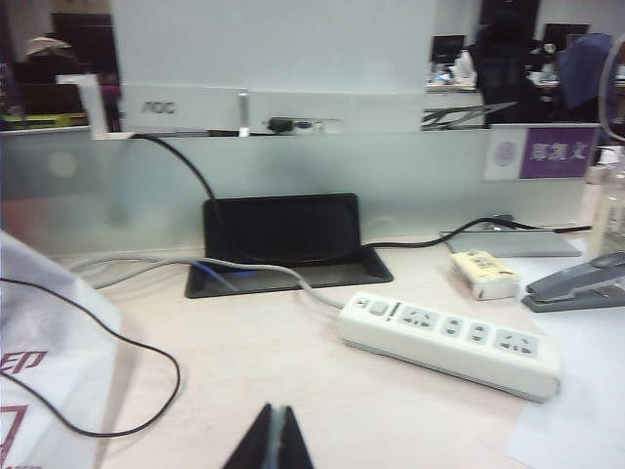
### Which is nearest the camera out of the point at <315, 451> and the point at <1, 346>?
the point at <315, 451>

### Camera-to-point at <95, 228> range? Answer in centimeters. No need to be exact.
~63 cm

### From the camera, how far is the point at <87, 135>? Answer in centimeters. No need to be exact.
~58 cm

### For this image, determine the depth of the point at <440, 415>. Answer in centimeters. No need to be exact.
~36 cm

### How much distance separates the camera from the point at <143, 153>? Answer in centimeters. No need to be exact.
~60 cm

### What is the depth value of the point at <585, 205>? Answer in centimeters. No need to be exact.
~85 cm

